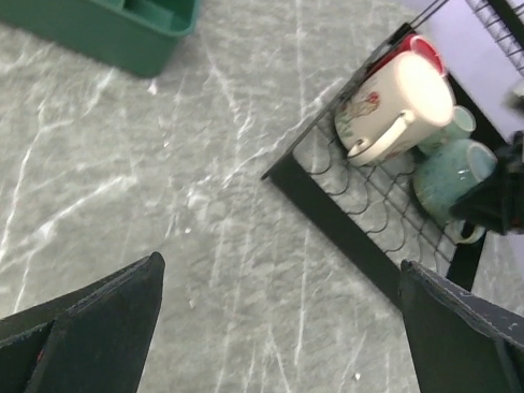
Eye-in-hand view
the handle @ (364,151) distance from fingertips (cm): 34.8
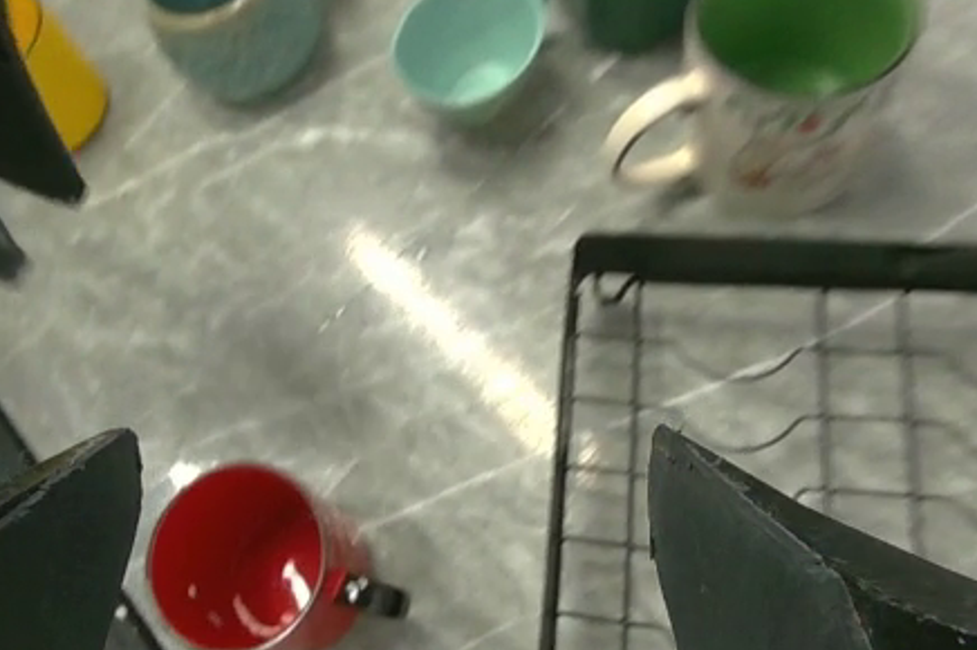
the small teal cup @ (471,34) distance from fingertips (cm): 44.9
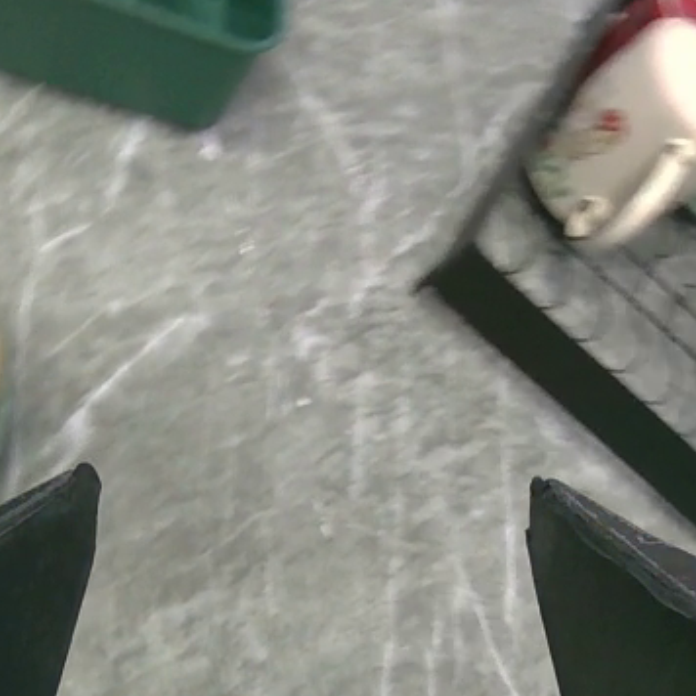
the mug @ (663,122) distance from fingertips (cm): 40.7
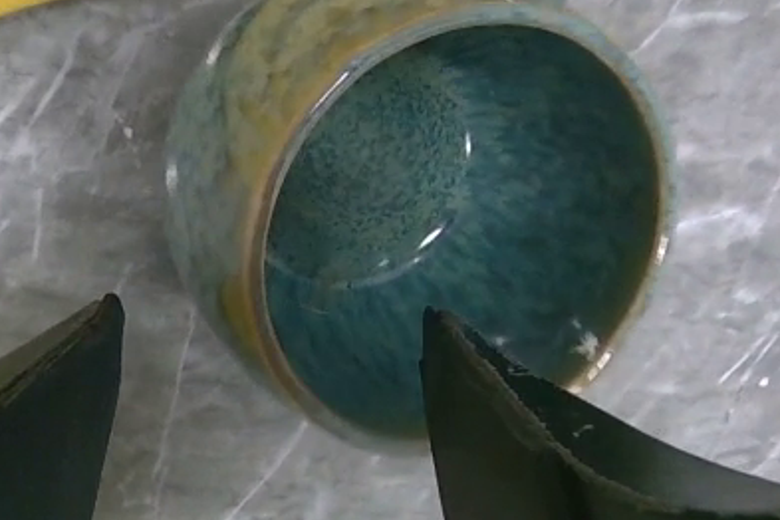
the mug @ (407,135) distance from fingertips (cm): 8.4
